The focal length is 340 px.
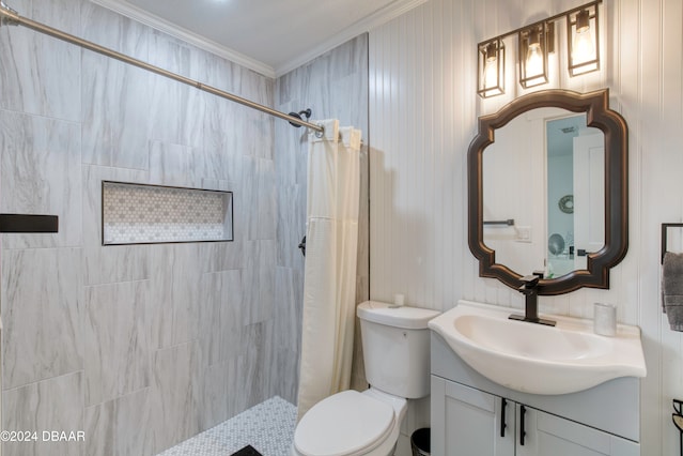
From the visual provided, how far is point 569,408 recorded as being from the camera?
113cm

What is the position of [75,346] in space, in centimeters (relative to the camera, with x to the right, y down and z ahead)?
(-134, 60, 170)

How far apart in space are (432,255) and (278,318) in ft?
4.42

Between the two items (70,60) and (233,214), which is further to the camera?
(233,214)

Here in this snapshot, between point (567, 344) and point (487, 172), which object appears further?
point (487, 172)

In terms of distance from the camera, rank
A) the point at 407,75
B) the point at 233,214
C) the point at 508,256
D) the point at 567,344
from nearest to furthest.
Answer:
the point at 567,344
the point at 508,256
the point at 407,75
the point at 233,214

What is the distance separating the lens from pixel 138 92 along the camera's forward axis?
75.3 inches

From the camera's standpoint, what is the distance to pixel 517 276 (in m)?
1.53

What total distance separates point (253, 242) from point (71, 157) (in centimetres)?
115

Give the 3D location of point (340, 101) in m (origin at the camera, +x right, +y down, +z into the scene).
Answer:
(-0.01, -0.83, 2.22)

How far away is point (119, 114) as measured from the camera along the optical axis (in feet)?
6.05

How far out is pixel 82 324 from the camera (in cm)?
172

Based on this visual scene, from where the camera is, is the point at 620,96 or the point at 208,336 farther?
the point at 208,336

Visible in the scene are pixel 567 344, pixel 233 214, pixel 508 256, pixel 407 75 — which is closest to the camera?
pixel 567 344

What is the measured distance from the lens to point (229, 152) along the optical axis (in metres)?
2.33

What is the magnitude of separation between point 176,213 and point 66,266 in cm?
65

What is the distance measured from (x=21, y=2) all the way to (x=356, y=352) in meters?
2.48

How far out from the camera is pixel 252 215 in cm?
247

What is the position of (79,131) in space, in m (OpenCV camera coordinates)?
(-1.33, -0.49, 1.71)

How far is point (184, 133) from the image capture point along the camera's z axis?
2109 millimetres

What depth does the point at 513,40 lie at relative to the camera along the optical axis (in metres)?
1.54

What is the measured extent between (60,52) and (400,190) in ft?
6.08

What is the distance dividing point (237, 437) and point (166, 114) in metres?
2.05
